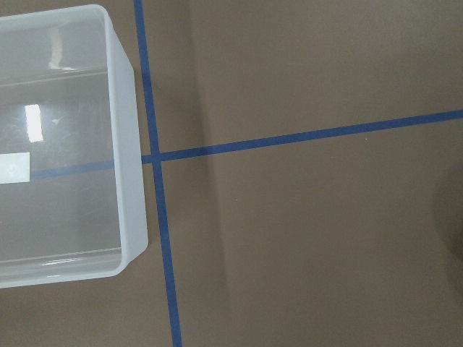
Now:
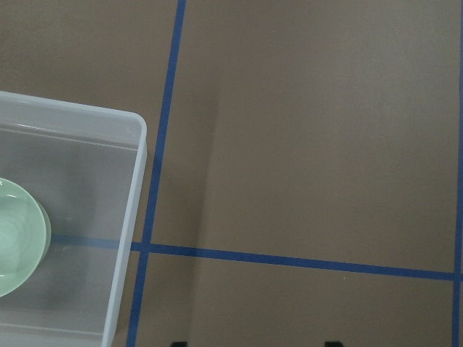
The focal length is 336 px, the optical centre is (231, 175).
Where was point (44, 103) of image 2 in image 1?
[14, 23]
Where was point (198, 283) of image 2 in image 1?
[215, 179]
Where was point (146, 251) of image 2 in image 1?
[158, 161]
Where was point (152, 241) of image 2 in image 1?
[161, 151]
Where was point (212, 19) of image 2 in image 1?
out of view
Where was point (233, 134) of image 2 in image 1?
[211, 29]
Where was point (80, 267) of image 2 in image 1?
[101, 191]
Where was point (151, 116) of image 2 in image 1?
[128, 36]
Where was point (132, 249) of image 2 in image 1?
[144, 163]
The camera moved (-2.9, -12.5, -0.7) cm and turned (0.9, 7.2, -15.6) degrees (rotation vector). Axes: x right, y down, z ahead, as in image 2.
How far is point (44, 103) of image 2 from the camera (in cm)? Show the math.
Match in image 1: (14, 23)
Lens distortion: small
With the camera's turn undone = (14, 23) rotated by (-0.9, -7.2, 15.6) degrees = (6, -46)
Shift in y = -46 - 103 = -149 px
Pixels from centre = -46 - 175 = -221 px
Depth = (focal length · move down - pixels from centre · move ahead) / shift = (336 · (-12.5) - (-221) · (-0.7)) / (-149) = (-4200 - 154.7) / (-149) = -4354.7 / (-149) = 29.2 cm
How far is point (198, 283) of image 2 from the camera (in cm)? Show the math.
Match in image 1: (215, 179)
Lens distortion: small
With the camera's turn undone = (215, 179) rotated by (-0.9, -7.2, 15.6) degrees = (171, 174)
Shift in y = 174 - 283 = -109 px
Pixels from centre = 174 - 175 = -1 px
Depth = (focal length · move down - pixels from centre · move ahead) / shift = (336 · (-12.5) - (-1) · (-0.7)) / (-109) = (-4200 - 0.7) / (-109) = -4200.7 / (-109) = 38.5 cm
